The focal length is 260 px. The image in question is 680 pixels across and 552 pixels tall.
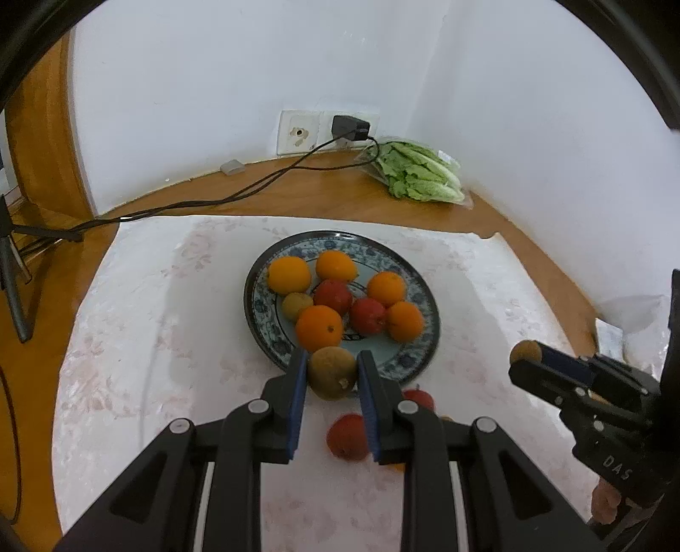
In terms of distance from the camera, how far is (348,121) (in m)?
0.41

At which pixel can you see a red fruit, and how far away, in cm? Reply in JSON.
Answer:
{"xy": [349, 437], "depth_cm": 13.9}

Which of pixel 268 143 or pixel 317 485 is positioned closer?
pixel 317 485

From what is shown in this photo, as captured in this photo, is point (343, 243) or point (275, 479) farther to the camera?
point (343, 243)

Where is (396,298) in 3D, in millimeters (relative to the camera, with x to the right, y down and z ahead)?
(57, 8, 220)

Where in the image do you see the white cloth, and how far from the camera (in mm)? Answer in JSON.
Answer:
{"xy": [140, 340], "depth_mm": 168}

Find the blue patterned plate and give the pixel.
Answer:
(419, 297)

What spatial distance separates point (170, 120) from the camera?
252 mm

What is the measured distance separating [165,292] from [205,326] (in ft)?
0.18

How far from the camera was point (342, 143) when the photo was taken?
49.8cm

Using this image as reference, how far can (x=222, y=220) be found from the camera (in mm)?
285

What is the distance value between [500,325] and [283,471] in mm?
277

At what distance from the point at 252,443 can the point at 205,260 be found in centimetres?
21.5

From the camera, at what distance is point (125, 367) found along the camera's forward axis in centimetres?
15.0

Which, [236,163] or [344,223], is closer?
[344,223]

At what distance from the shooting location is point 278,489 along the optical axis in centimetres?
12.8

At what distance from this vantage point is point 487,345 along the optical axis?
242 millimetres

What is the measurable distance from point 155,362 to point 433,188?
474mm

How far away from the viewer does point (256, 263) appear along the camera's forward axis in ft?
0.73

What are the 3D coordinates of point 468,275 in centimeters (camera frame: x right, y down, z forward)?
(18.4, -1.9, 31.2)
